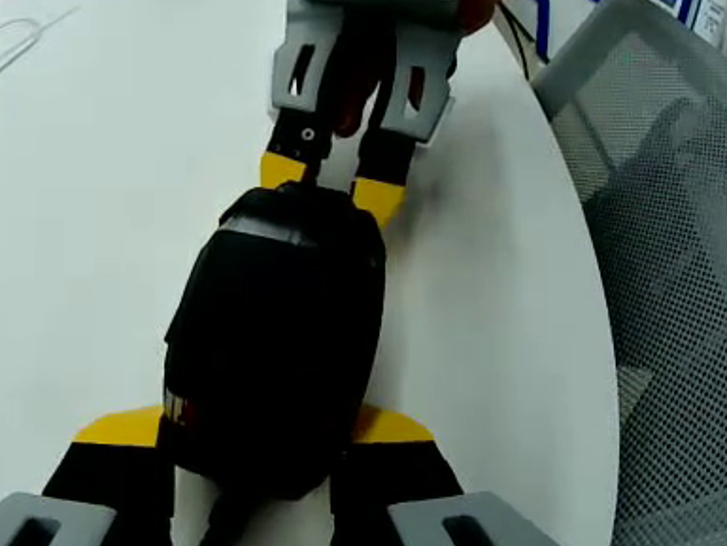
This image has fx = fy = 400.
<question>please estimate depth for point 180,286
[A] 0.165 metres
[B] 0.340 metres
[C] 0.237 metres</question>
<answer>A</answer>
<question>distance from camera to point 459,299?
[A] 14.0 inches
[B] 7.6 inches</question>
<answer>B</answer>
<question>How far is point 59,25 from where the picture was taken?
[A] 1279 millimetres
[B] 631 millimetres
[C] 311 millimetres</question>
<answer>C</answer>
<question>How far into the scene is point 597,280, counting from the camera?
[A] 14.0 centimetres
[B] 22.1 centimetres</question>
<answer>B</answer>
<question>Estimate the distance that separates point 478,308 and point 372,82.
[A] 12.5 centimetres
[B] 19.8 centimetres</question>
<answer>A</answer>
